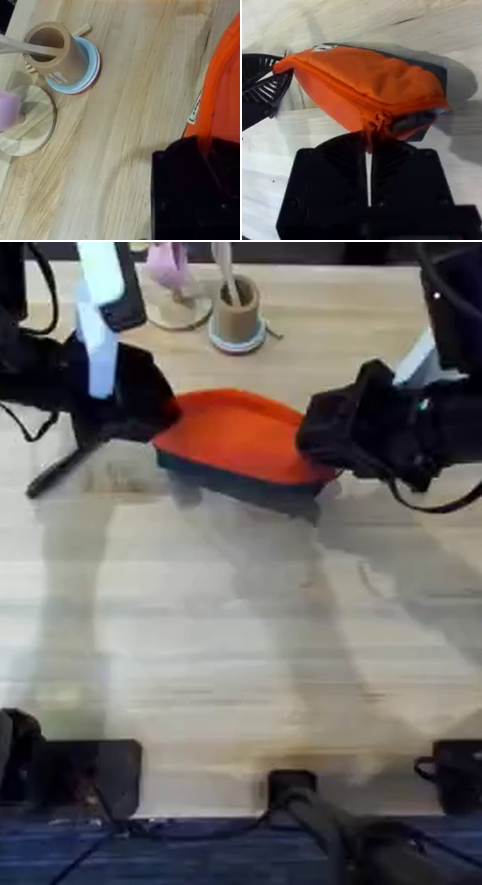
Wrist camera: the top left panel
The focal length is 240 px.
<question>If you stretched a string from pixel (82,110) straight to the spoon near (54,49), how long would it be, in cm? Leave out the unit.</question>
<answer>8.2</answer>
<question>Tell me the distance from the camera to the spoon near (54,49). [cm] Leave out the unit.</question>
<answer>29.9</answer>
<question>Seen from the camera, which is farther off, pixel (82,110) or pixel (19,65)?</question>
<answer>pixel (19,65)</answer>
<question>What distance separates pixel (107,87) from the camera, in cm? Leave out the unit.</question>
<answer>32.5</answer>
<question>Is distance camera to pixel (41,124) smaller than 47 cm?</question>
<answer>Yes</answer>
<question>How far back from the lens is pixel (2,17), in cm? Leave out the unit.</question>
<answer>129.3</answer>
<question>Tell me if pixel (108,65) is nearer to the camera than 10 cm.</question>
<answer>No</answer>
